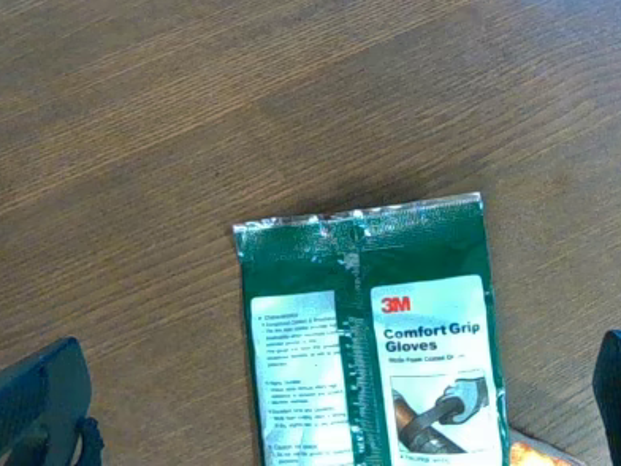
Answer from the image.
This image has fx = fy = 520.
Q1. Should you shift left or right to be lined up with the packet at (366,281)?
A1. right

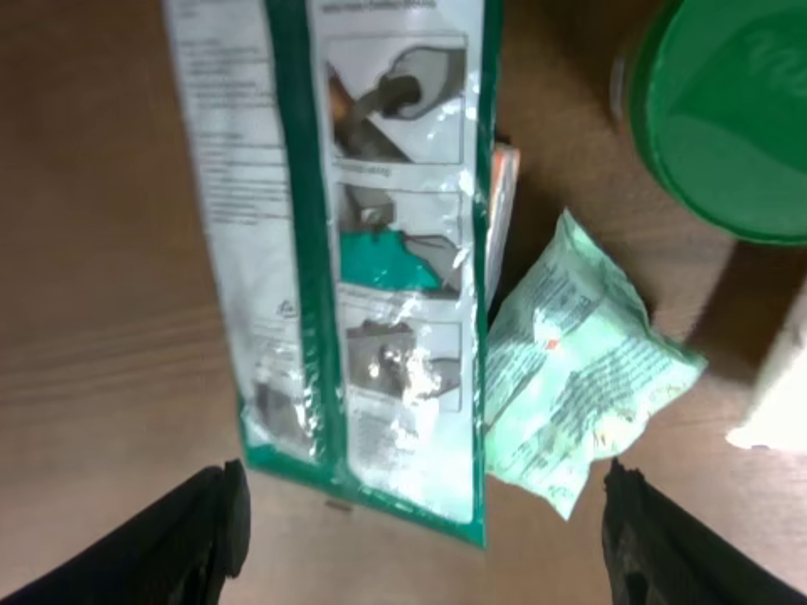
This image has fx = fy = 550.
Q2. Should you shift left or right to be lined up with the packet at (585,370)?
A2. right

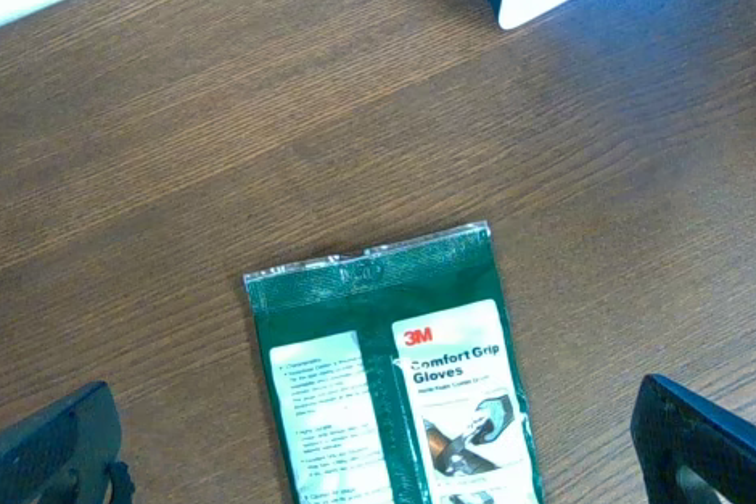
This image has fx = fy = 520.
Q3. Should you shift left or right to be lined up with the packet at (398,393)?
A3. right

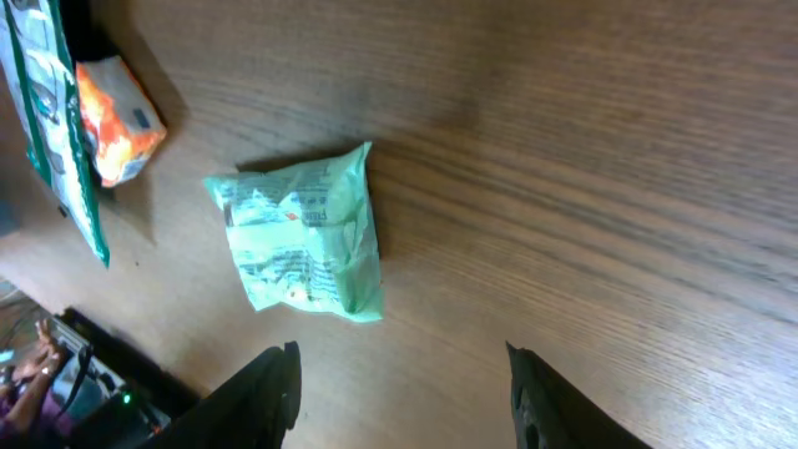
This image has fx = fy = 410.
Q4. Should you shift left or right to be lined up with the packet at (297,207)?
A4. left

